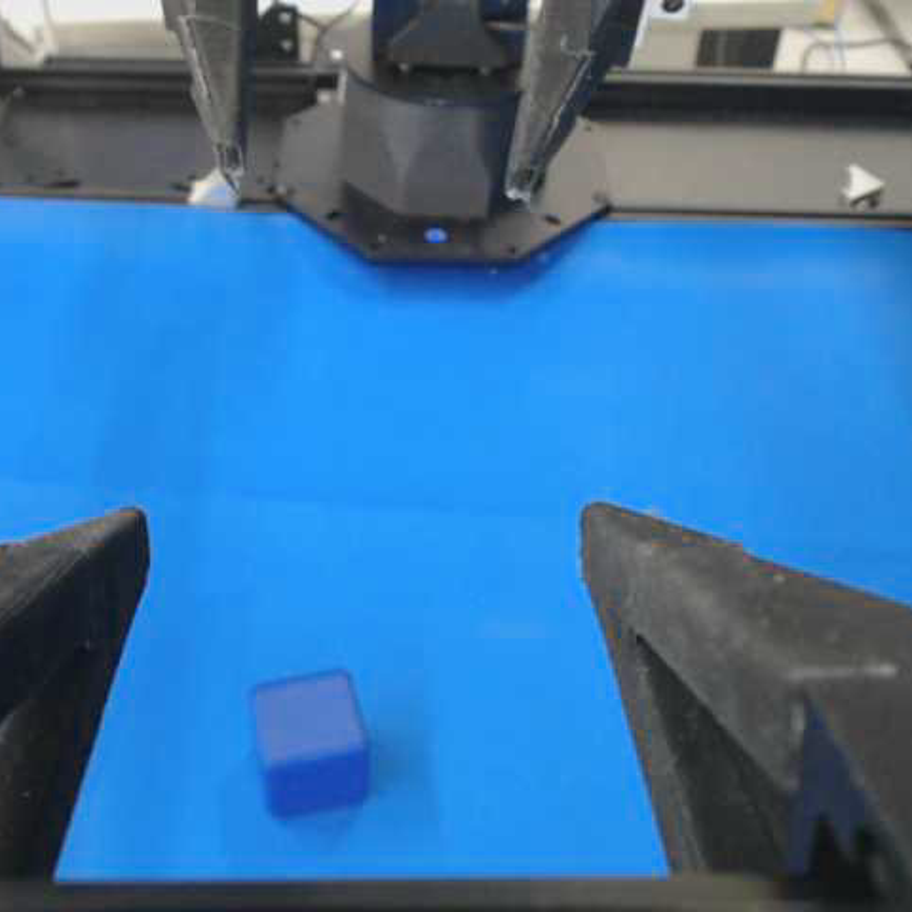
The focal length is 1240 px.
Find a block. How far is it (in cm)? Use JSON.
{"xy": [310, 743], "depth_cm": 45.6}
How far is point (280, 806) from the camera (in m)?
0.48
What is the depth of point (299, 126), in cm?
77.4
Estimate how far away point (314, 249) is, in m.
0.71
